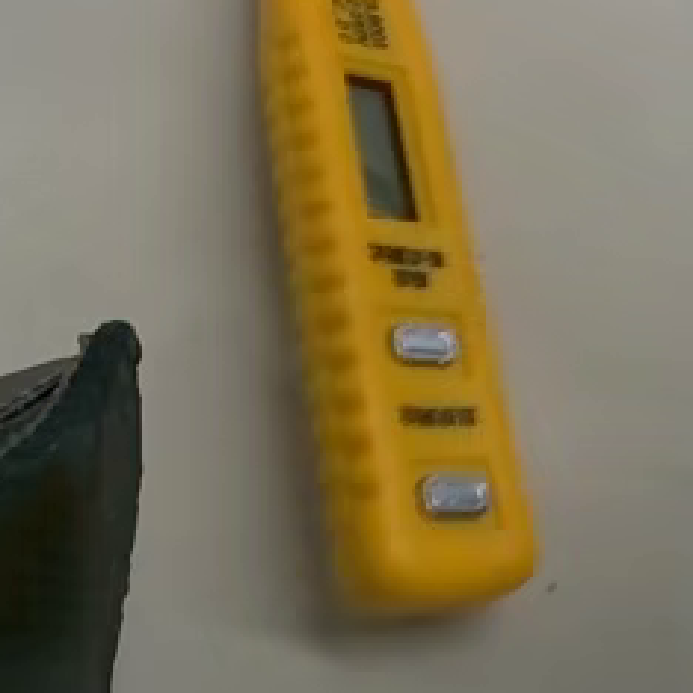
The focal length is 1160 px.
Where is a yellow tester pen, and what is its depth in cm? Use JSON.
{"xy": [383, 223], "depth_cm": 10.9}
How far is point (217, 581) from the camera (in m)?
0.100
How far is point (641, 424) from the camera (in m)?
0.112
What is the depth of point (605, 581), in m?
0.106
